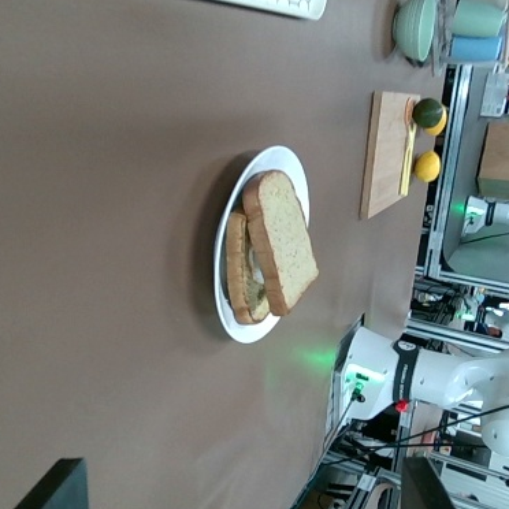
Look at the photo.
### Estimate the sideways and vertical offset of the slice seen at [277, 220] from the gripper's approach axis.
0.7 centimeters right and 7.6 centimeters up

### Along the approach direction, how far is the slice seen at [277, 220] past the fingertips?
approximately 39.3 centimeters

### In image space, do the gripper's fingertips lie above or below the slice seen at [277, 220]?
below

